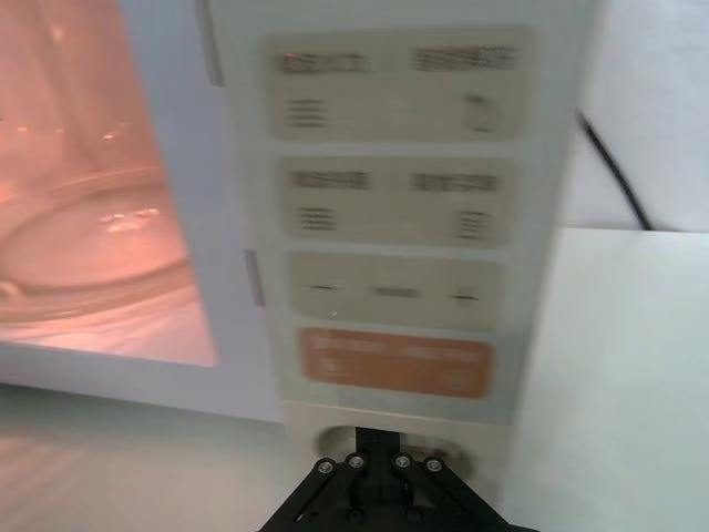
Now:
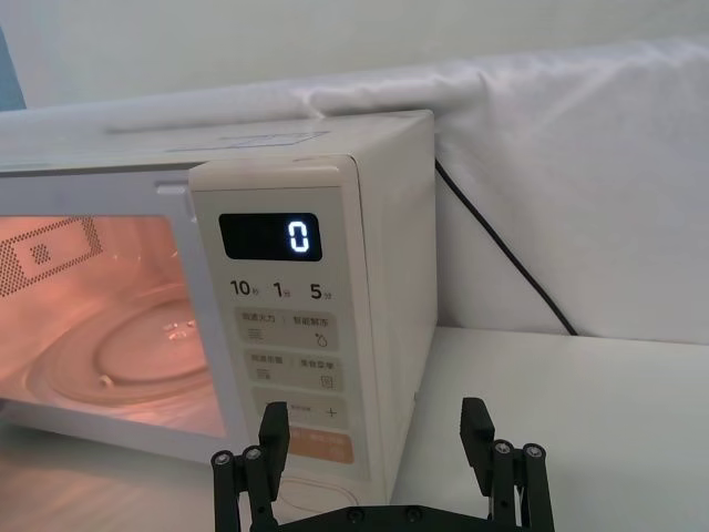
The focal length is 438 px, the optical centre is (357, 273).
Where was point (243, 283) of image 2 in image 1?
out of view
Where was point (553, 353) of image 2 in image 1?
[631, 250]
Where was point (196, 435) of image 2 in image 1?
[164, 362]
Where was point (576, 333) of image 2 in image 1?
[651, 228]
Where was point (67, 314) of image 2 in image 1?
out of view
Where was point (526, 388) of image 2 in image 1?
[615, 292]
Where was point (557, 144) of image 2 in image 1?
out of view
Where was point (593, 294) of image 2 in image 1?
[686, 174]
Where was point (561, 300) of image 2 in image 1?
[640, 185]
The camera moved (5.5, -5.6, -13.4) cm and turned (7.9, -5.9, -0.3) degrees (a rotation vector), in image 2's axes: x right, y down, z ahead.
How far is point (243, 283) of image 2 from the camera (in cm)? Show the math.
Match in image 1: out of view, so can't triangulate
Depth ≈ 22.7 cm
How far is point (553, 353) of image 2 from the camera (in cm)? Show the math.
Match in image 1: (631, 250)
Lens distortion: small
With the camera's turn undone = (631, 250) rotated by (-7.9, 5.9, 0.3) degrees = (699, 313)
Shift in x = 699 − 553 = 146 px
Pixels from centre = 699 − 357 = 342 px
Depth = (focal length × move right − pixels from centre × move ahead) ÷ shift = (438 × 5.5 − 342 × (-13.4)) ÷ 146 = (2409 − (-4582.8)) ÷ 146 = 6991.8 ÷ 146 = 47.9 cm
